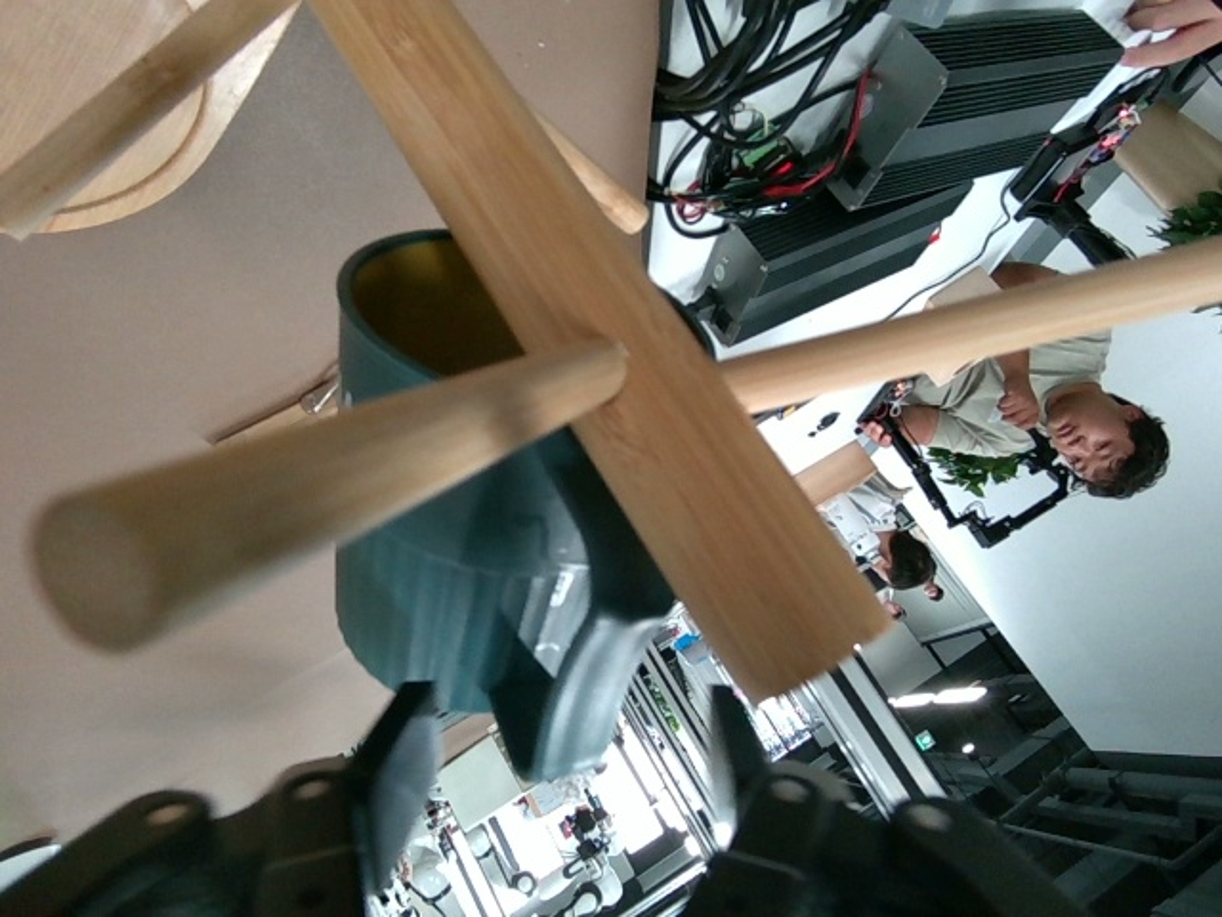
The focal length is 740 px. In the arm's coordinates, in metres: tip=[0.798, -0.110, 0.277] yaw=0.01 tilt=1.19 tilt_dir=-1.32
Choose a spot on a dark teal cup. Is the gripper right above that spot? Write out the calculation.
Dark teal cup: pixel (516, 593)
Going straight down, the gripper lands at: (160, 15)
Gap right in the image ≈ 0.007 m
Gap up in the image ≈ 0.029 m (measured parallel to the ground, though from here the point appears below the landing spot)
Image right, in the arm's axes = (cos(yaw), sin(yaw)) = (cos(0.01), sin(0.01)) = (1.000, 0.010)
Image up, in the arm's axes = (-sin(yaw), cos(yaw)) = (-0.010, 1.000)
Move = gap right * image right + gap up * image up = 0.007 * (1.000, 0.010) + 0.029 * (-0.010, 1.000) = (0.007, 0.029) m
Goal = tip + move = (0.798, -0.110) + (0.007, 0.029) = (0.805, -0.081) m
Length of the move = sqrt(0.007^2 + 0.029^2) = 0.030 m
Lined up (within 0.02 m)? 0.030 >= 0.02, so no
